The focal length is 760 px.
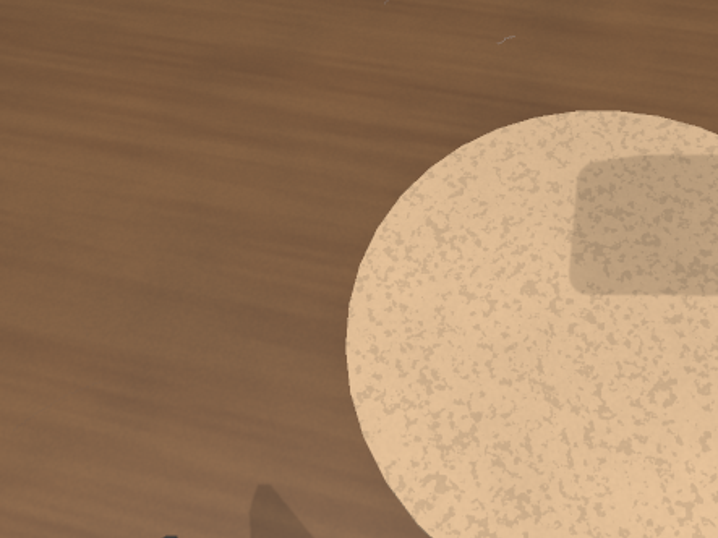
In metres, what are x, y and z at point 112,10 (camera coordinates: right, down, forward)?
(-0.060, -0.063, 0.191)

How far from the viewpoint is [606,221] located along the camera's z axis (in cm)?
14.4

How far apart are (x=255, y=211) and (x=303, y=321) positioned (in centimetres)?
2.8

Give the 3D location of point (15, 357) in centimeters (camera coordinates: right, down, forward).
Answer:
(-6.6, 1.7, 15.2)

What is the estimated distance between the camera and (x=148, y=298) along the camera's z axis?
154mm

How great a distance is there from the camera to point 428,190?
15.2cm

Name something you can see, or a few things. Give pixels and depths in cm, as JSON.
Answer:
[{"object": "coaster", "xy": [623, 349], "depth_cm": 13.2}]

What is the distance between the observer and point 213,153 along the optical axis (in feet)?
0.551

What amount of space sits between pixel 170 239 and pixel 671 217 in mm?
100

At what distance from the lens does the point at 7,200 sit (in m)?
0.169

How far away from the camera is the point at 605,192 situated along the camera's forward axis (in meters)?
0.147

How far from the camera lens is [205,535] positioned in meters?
0.132

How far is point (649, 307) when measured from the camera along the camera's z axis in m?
0.135

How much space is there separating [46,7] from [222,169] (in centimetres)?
7.1
